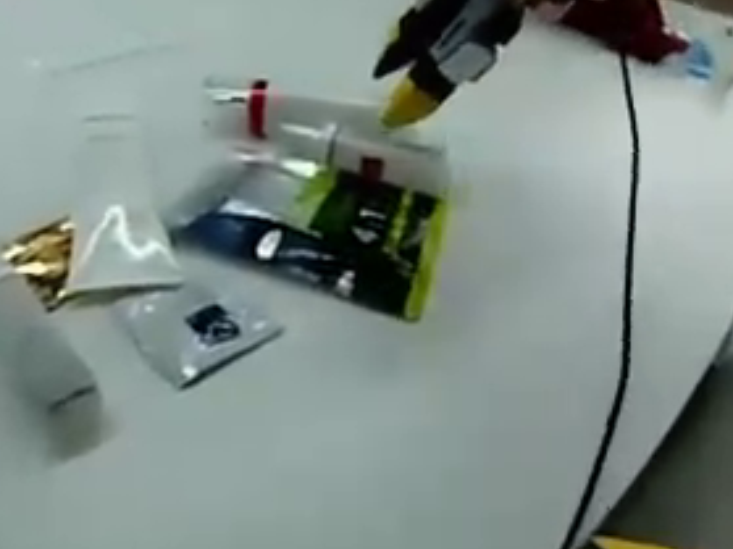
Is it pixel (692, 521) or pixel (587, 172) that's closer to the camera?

pixel (692, 521)

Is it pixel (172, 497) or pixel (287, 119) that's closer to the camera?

pixel (172, 497)

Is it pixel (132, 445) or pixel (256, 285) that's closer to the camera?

pixel (132, 445)

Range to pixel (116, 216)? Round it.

0.29 m

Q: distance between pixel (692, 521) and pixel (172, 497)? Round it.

0.28 m

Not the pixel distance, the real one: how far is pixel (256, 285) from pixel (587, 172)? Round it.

0.35 m

